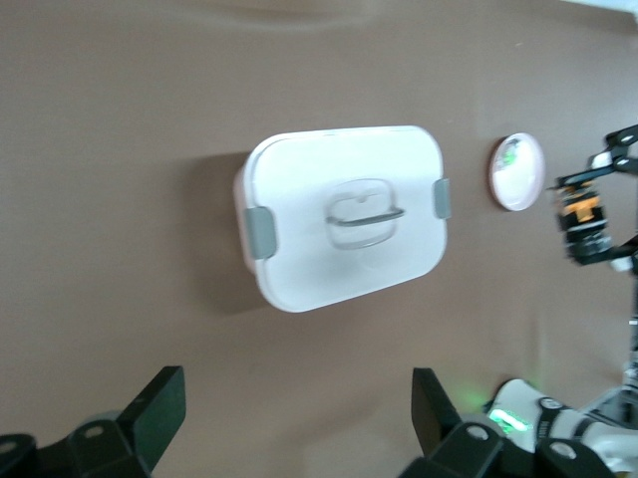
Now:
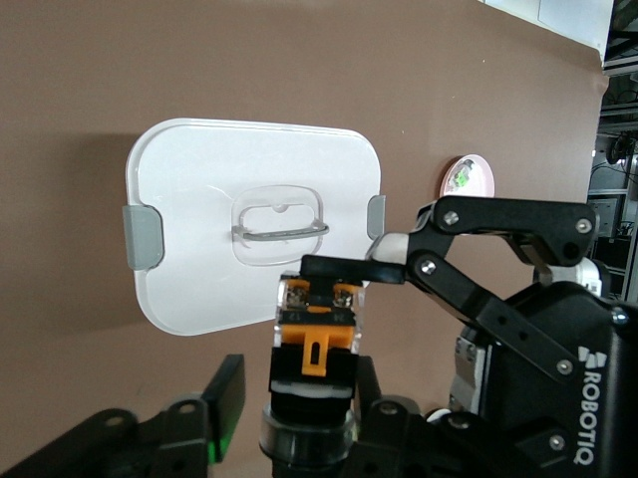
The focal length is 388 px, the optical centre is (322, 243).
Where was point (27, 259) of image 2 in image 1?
[163, 264]
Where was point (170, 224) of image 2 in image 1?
[282, 220]
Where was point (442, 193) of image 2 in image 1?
[491, 173]
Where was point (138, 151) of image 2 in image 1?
[252, 165]
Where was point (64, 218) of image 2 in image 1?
[186, 228]
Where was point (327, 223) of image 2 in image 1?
[401, 207]
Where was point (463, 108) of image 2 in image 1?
[503, 91]
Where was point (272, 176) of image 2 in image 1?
[353, 173]
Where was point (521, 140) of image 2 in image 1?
[564, 113]
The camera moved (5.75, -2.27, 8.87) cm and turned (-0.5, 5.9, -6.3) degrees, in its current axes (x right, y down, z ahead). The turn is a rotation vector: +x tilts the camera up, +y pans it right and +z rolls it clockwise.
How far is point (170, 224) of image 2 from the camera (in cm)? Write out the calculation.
Same point in image 1: (282, 220)
Lens distortion: small
Without the rotation = (282, 220) rotated by (0.5, -5.9, 6.3) degrees = (244, 210)
Shift in x = 244 - 170 = 74 px
Pixels from centre = 244 - 322 = -78 px
Depth = (focal length * move right - pixels from centre * move ahead) / shift = (388 * 5.75 - (-78) * 8.87) / 74 = (2231 - (-691.86)) / 74 = 2922.86 / 74 = 39.5 cm
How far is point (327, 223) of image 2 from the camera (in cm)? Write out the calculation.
Same point in image 1: (401, 207)
Lens distortion: small
Without the rotation = (401, 207) rotated by (0.5, -5.9, 6.3) degrees = (364, 211)
Shift in x = 364 - 327 = 37 px
Pixels from centre = 364 - 322 = 42 px
Depth = (focal length * move right - pixels from centre * move ahead) / shift = (388 * 5.75 - 42 * 8.87) / 37 = (2231 - 372.54) / 37 = 1858.46 / 37 = 50.2 cm
